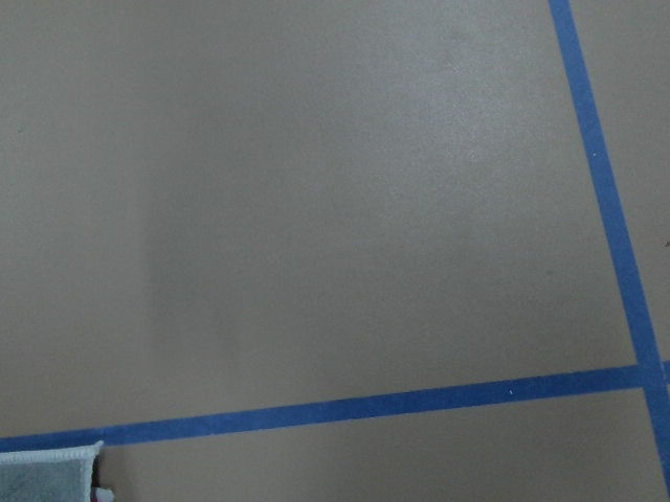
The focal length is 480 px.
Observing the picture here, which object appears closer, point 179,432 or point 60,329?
point 179,432

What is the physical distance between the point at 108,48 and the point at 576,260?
0.301 meters

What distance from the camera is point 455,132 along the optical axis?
257 millimetres

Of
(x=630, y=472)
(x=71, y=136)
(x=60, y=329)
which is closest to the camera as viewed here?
(x=630, y=472)

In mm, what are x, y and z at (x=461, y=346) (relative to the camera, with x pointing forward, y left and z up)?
(235, -61, -48)

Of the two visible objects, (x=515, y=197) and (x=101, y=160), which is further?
(x=101, y=160)

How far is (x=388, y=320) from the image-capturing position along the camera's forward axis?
0.244 m

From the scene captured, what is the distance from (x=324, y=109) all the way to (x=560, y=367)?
0.594ft

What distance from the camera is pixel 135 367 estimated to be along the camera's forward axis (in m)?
0.260

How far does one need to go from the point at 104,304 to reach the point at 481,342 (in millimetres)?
204

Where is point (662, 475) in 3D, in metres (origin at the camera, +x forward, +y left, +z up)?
(0.211, -0.144, -0.100)

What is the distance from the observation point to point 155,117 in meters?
0.289

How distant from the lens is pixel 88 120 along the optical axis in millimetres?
297

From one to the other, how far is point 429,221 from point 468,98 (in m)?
0.071

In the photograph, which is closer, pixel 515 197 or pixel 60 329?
pixel 515 197

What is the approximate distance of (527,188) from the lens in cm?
24.5

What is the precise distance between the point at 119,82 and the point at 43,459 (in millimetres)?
221

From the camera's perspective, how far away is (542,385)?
8.91 inches

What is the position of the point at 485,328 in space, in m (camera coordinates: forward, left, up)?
(0.235, -0.073, -0.039)

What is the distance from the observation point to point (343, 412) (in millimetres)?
238

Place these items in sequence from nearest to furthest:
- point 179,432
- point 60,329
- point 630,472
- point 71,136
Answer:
point 630,472
point 179,432
point 60,329
point 71,136

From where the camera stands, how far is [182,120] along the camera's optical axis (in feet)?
0.938

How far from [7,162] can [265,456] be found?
0.784 ft
